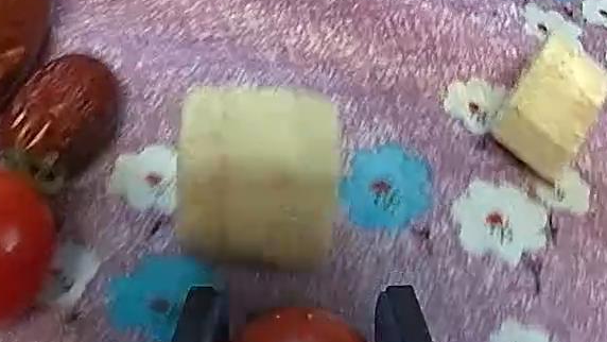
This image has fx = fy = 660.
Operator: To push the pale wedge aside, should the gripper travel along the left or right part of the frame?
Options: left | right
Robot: right
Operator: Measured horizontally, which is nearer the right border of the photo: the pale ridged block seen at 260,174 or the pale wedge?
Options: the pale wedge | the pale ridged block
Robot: the pale wedge
